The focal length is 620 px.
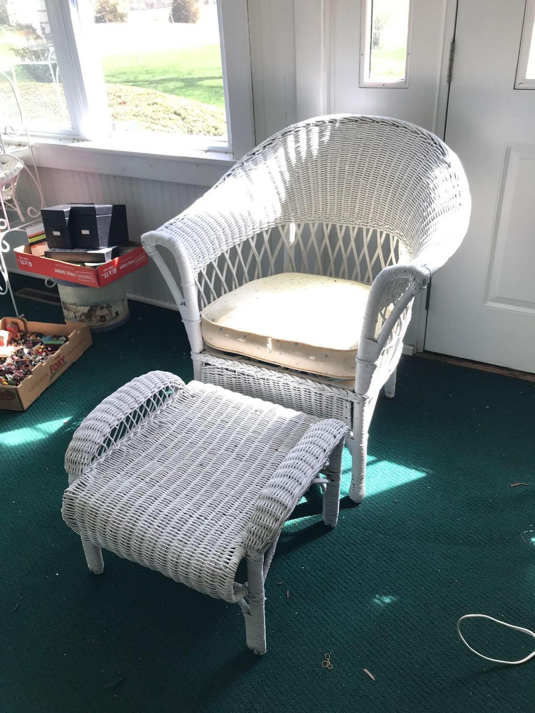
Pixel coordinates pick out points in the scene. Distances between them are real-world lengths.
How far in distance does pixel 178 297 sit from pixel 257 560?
766mm

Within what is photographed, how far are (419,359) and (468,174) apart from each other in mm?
678

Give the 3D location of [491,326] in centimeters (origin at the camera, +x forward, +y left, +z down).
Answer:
(215, -78, -10)

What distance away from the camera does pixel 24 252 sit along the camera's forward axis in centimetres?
251

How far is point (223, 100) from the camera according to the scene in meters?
2.31

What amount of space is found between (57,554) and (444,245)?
1216mm

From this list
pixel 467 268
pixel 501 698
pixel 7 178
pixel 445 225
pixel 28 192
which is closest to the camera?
pixel 501 698

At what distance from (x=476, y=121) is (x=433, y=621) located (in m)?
1.44

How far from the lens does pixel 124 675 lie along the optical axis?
1.29 m

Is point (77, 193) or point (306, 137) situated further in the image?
point (77, 193)

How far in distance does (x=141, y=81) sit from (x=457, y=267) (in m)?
1.44

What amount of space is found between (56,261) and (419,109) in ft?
4.73

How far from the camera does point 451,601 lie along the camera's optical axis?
4.61 ft

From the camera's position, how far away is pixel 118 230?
251cm

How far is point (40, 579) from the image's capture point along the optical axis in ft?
4.98

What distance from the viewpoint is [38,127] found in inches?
112

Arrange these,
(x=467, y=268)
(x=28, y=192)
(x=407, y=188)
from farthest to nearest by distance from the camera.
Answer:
(x=28, y=192) > (x=467, y=268) > (x=407, y=188)

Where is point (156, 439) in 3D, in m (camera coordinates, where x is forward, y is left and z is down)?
(1.49, 0.27, 0.20)

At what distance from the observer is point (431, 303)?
87.4 inches

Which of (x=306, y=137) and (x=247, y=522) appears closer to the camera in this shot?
(x=247, y=522)

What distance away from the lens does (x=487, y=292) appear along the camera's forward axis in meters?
2.12

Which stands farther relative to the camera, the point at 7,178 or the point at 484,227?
the point at 7,178

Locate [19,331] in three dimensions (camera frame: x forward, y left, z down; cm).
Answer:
(246, 99, -10)
